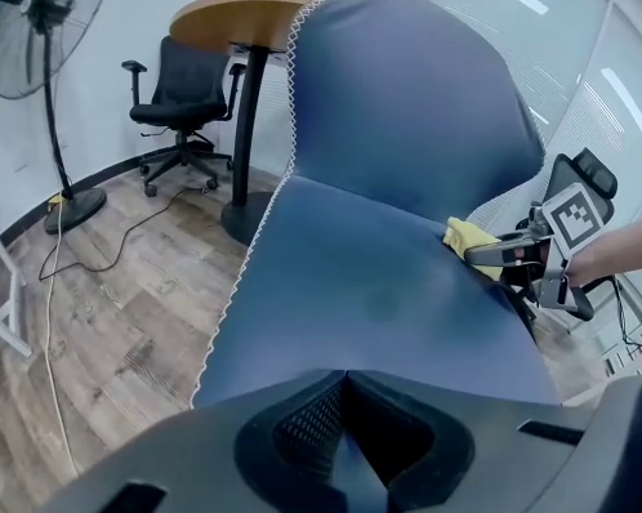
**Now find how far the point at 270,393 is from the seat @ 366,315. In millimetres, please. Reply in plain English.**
The estimated distance from the point at 270,393 to the seat @ 366,315 is 101 mm.

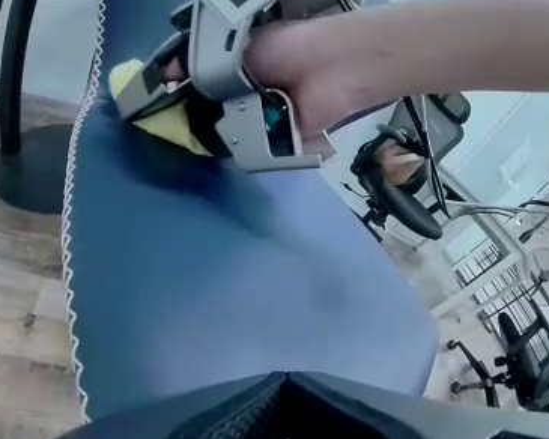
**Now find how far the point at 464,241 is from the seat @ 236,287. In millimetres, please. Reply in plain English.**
The estimated distance from the point at 464,241 to the seat @ 236,287 is 3323 mm.

